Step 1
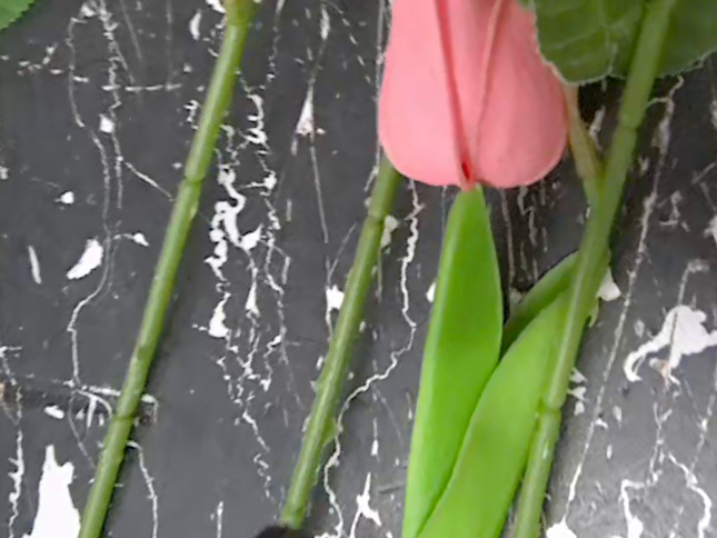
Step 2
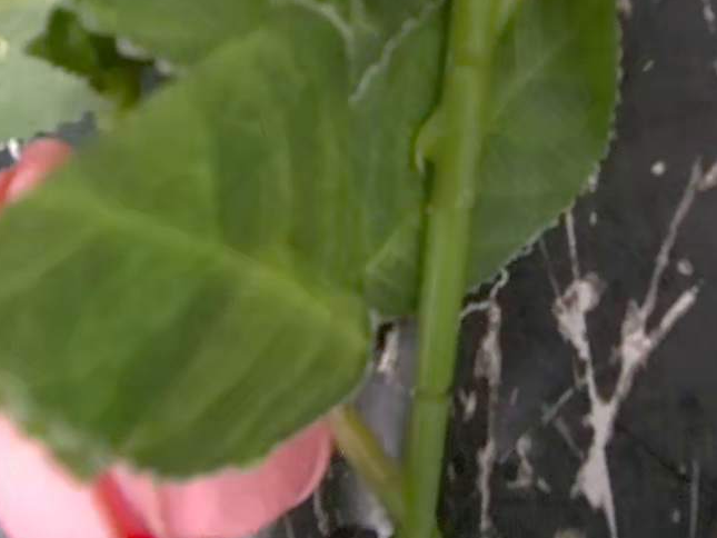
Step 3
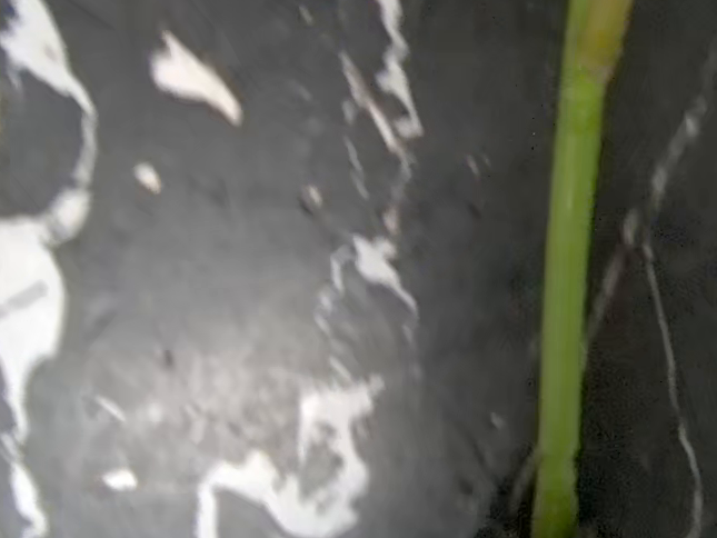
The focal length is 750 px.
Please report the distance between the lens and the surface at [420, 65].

7.3 cm

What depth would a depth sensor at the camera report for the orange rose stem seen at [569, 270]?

7.3 cm

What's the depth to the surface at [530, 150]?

7.2 cm

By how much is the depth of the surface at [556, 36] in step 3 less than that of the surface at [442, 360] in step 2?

2.3 cm

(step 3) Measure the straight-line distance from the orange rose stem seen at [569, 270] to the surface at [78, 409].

5.8 cm

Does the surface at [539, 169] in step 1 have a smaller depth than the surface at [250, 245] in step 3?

no

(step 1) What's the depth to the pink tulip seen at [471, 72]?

12.5 cm

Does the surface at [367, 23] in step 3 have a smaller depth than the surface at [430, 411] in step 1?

yes

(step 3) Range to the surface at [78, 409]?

9.8 cm

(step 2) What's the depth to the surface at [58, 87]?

9.0 cm

